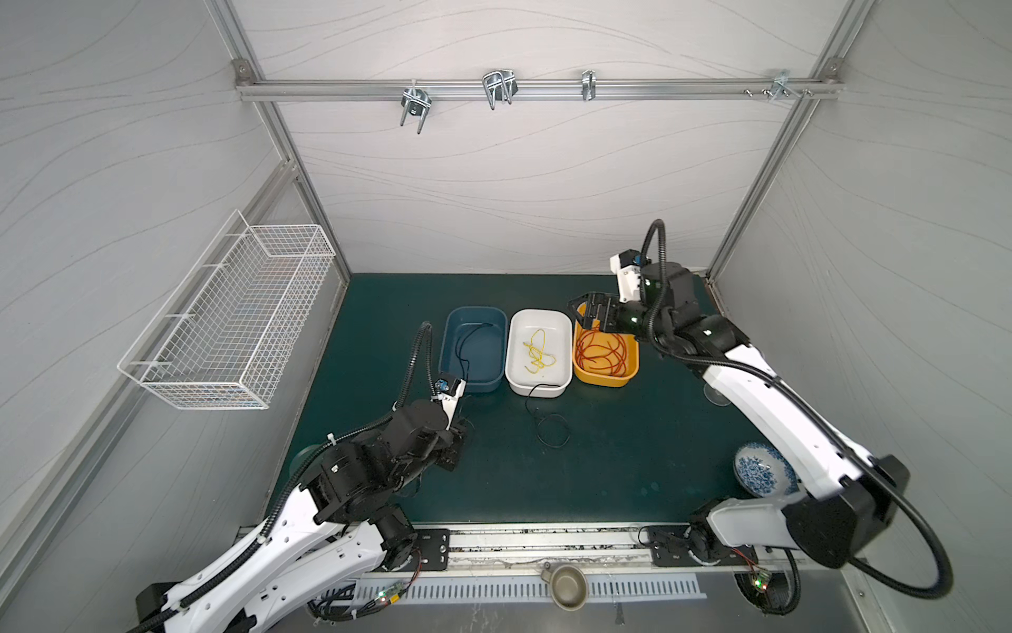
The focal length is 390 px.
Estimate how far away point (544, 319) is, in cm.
105.2
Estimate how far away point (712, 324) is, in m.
0.536
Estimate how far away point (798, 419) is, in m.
0.452
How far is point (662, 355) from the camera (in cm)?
56.7
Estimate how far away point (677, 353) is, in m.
0.526
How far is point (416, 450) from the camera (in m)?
0.496
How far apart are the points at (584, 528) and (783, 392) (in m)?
0.503
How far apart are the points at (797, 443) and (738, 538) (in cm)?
29.3
